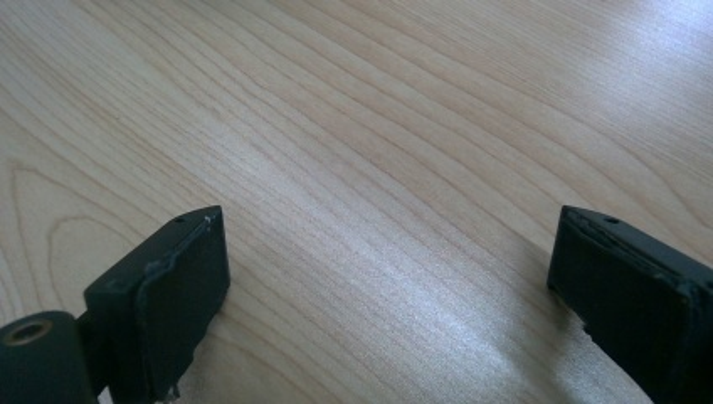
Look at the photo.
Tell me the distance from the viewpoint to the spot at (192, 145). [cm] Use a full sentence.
The depth of the spot at (192, 145) is 12.1 cm.
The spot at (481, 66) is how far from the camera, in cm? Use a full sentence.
The spot at (481, 66) lies at roughly 13.7 cm from the camera.
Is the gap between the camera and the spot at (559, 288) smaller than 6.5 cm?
No
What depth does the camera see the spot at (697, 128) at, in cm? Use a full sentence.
The distance from the camera to the spot at (697, 128) is 12.3 cm.
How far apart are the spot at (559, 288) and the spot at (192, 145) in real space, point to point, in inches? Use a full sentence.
The vector from the spot at (559, 288) to the spot at (192, 145) has a length of 4.6 in.
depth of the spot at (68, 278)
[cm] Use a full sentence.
Measured from the camera, the spot at (68, 278) is 10.1 cm away.
